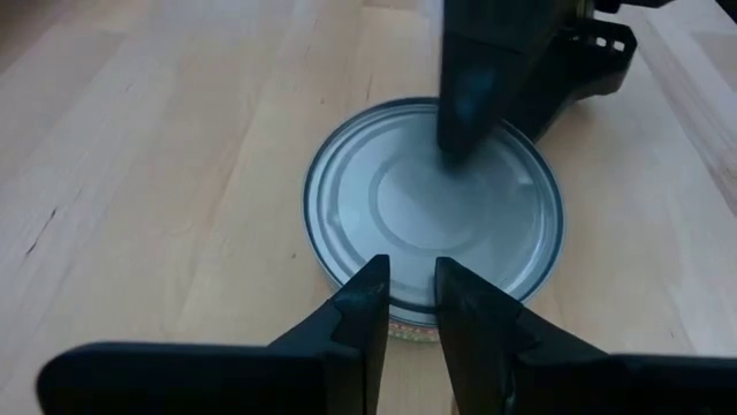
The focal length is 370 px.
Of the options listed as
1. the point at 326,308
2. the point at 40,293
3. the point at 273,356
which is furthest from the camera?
the point at 40,293

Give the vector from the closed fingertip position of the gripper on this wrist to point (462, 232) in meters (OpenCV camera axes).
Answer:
(0.022, -0.012, 0.025)

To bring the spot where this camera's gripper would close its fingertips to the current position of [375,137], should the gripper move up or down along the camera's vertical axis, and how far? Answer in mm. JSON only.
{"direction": "up", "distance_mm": 49}

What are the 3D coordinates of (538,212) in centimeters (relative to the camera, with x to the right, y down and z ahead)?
(6.1, 0.0, 13.7)

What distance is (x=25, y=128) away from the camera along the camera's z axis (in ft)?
0.53

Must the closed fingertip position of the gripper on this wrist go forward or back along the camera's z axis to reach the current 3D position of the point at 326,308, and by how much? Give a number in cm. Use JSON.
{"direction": "back", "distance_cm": 3.7}

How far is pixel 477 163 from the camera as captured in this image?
14.7cm

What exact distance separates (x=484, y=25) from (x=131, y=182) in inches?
5.72

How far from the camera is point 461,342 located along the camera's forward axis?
0.08 metres

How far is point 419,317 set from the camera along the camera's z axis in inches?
4.56

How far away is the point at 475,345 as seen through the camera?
0.07 meters

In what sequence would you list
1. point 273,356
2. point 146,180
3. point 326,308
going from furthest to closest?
point 146,180 → point 326,308 → point 273,356

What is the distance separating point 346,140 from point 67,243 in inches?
4.32

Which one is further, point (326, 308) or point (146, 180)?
point (146, 180)

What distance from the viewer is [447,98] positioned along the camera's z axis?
132 mm

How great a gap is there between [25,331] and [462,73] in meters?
0.16

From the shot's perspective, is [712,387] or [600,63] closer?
[712,387]

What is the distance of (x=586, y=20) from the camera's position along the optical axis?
171 millimetres

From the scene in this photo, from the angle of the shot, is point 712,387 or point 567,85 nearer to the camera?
point 712,387

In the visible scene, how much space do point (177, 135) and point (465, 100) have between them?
0.12m

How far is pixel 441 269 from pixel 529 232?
0.05 meters

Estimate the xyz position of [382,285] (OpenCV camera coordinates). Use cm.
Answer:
(0.3, 1.7, 8.6)

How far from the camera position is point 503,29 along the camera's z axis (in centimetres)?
11.3

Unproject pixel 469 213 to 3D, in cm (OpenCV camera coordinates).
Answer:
(3.6, 0.0, 13.8)

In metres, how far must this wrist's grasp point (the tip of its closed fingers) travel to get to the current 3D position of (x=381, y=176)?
0.05

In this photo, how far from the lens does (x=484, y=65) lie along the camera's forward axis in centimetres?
12.1
